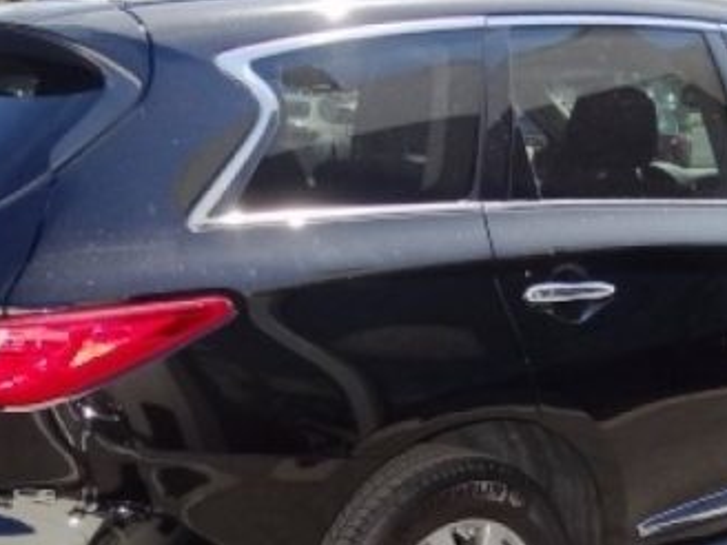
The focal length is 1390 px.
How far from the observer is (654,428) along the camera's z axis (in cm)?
351

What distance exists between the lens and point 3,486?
2.66 meters

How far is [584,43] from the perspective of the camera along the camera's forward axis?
142 inches

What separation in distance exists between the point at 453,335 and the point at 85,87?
94 cm

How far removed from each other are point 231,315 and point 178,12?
2.48ft

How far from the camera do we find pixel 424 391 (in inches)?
118

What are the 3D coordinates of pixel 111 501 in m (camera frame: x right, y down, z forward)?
(-0.48, 0.44, 2.66)

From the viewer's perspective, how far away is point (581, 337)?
332 centimetres

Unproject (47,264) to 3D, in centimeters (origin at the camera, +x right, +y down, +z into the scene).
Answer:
(-60, -1, 266)

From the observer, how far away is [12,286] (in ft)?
8.64

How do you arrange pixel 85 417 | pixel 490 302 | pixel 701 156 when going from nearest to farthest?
pixel 85 417, pixel 490 302, pixel 701 156

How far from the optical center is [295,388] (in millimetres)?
2821

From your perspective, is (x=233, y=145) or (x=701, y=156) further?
(x=701, y=156)

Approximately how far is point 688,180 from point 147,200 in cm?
164

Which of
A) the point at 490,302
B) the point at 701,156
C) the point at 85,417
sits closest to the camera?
the point at 85,417

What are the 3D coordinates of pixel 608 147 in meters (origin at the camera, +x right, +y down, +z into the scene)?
(0.63, -0.32, 3.61)

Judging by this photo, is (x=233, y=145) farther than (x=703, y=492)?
No

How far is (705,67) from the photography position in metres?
3.89

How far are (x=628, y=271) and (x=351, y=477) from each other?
965 millimetres

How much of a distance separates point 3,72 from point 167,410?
35.0 inches

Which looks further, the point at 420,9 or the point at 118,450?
the point at 420,9

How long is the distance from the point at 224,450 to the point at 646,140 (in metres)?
1.59

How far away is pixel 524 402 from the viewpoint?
10.5 feet
